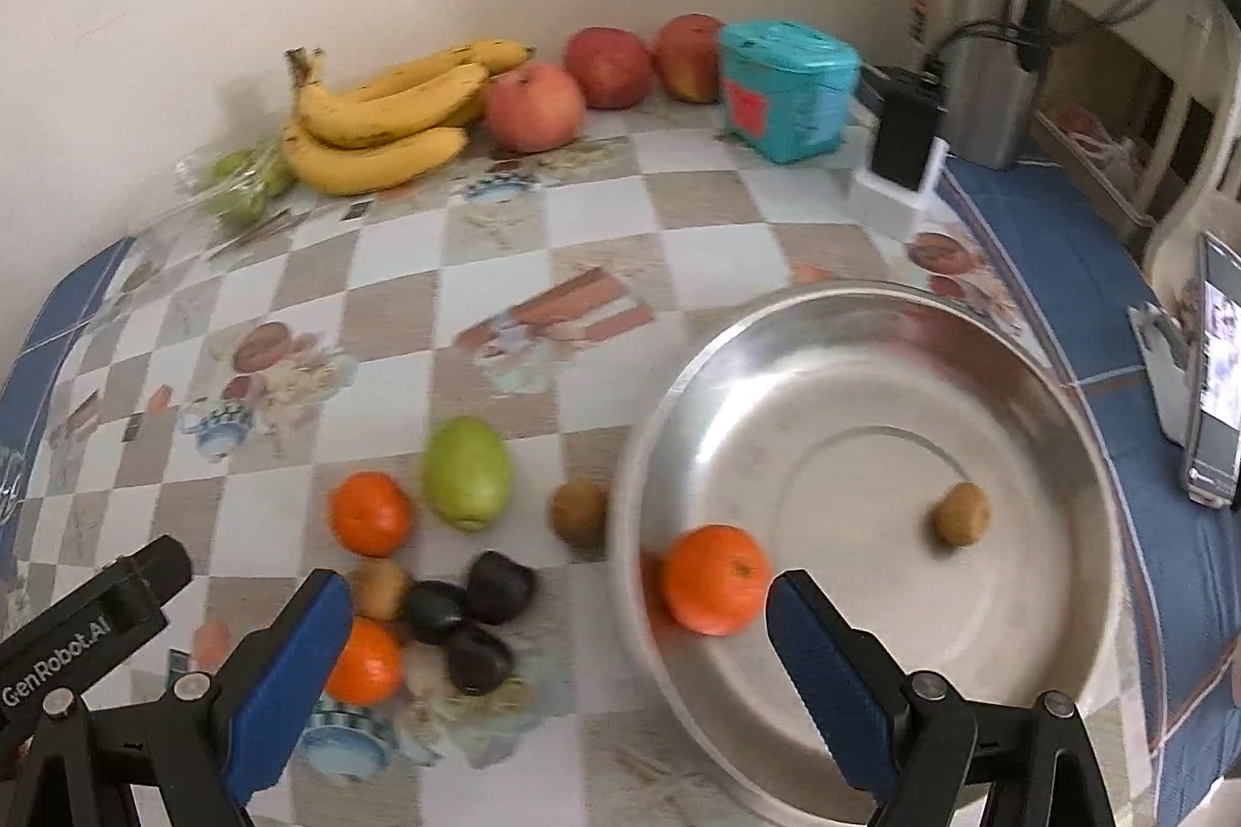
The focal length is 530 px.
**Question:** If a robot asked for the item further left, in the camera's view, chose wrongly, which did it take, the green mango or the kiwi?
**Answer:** the kiwi

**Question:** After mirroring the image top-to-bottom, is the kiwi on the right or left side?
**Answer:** right

